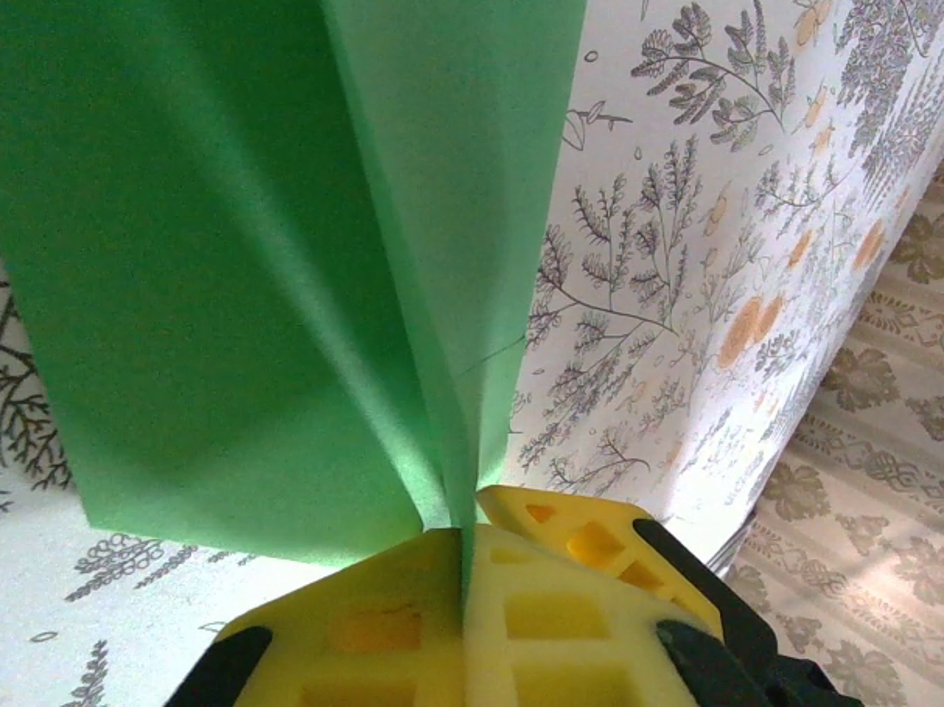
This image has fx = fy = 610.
Determine the lateral and vertical displacement of the end effector required to align it with the green paper at column 246, row 258 in the gripper frame.
1. 3.0 centimeters right, 4.5 centimeters up
2. 3.0 centimeters left, 4.5 centimeters down
3. 3.0 centimeters right, 4.5 centimeters down
4. 3.0 centimeters left, 4.5 centimeters up
4. 3.0 centimeters left, 4.5 centimeters up
Moving forward 3 centimeters along where it's aimed, does the hand stay short of the green paper at column 246, row 258?
1. Yes
2. No
2. No
